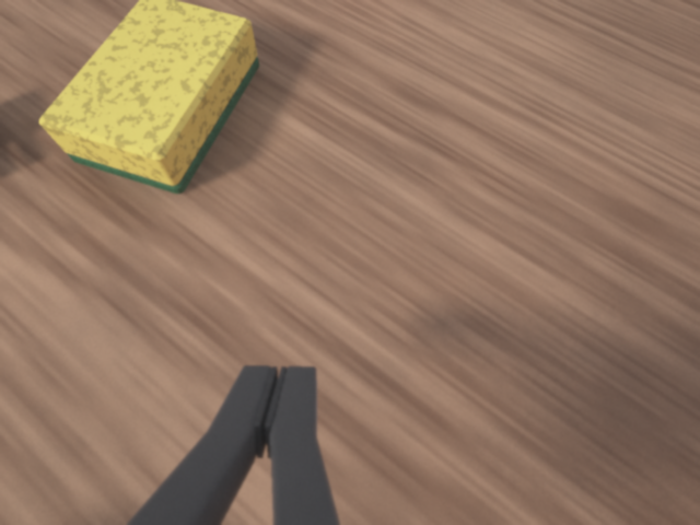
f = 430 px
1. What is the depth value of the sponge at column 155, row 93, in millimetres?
Approx. 183mm.
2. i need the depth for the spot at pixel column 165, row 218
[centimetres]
Approx. 18.9cm.
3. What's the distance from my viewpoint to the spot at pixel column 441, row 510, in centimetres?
Approx. 14.4cm.
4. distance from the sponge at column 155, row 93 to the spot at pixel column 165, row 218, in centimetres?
Approx. 5.3cm.
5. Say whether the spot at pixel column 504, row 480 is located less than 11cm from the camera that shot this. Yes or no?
No.
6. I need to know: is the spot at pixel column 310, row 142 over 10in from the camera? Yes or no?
No.
